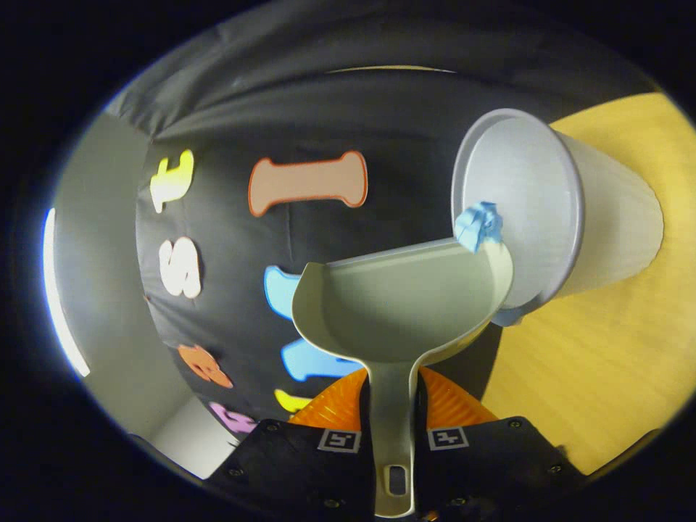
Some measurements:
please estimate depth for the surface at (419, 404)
around 8.7 centimetres

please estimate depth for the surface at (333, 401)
around 9.5 centimetres

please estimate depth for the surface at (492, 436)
around 4.8 centimetres

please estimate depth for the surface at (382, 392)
around 10.1 centimetres

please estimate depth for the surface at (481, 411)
around 7.0 centimetres

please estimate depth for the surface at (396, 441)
around 7.8 centimetres

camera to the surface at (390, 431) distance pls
around 8.3 centimetres

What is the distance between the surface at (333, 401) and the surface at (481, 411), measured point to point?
around 6.9 centimetres

